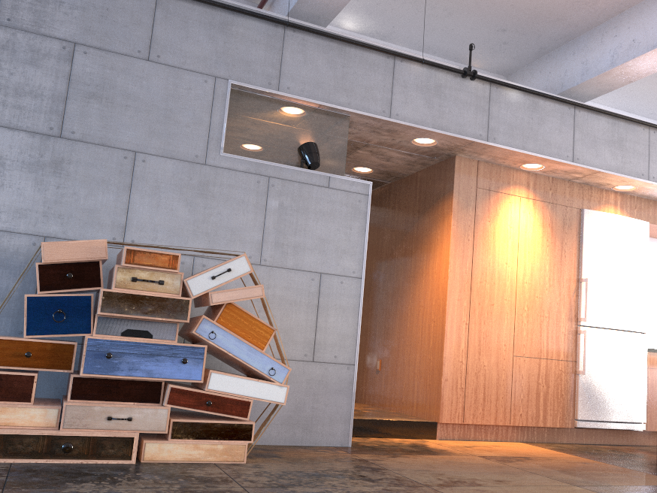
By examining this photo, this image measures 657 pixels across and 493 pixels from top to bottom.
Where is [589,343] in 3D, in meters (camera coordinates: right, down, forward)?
(2.70, 1.00, 6.78)

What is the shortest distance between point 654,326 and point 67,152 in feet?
23.4

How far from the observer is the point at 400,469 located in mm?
4345

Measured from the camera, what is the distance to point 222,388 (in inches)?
164

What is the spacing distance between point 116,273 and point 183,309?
0.44 metres

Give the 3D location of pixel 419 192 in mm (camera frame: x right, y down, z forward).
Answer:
(971, -579, 7047)

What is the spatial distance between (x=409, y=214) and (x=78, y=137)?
3633 mm

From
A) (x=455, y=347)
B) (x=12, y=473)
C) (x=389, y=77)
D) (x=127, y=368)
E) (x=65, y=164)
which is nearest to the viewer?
(x=12, y=473)

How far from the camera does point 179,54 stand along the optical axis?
5.05 meters

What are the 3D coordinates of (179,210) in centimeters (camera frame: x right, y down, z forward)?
(-109, -26, 492)

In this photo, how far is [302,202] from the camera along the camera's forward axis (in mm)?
5286

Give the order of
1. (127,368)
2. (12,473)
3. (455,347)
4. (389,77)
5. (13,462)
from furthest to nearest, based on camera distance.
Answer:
(455,347) > (389,77) > (127,368) > (13,462) > (12,473)

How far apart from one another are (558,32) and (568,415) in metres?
3.80

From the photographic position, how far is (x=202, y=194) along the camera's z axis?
197 inches

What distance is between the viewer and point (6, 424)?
3.70m

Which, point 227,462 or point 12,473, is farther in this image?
point 227,462

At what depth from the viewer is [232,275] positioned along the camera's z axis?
166 inches

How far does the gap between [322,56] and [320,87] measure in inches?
10.4

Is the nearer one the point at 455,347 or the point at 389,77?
the point at 389,77

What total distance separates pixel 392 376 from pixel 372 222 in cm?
195

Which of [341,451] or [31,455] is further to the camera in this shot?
[341,451]

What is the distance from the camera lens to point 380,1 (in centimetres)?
619

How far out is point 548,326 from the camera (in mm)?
6668
